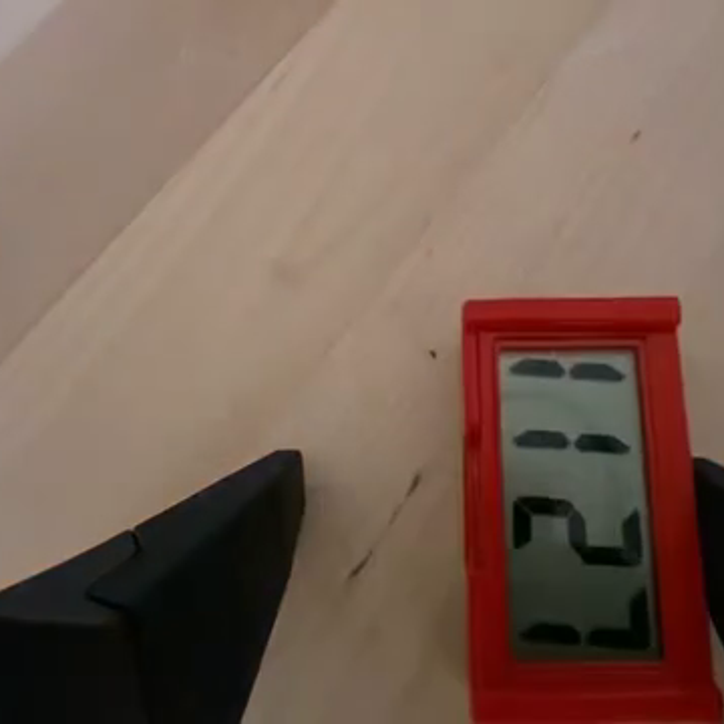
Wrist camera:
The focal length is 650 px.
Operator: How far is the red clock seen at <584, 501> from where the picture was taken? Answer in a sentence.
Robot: The red clock seen at <584, 501> appears at a camera distance of 3.8 inches.
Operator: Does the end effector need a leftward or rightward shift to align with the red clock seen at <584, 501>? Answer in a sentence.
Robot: Horizontally, the red clock seen at <584, 501> is offset from the gripper to the right.
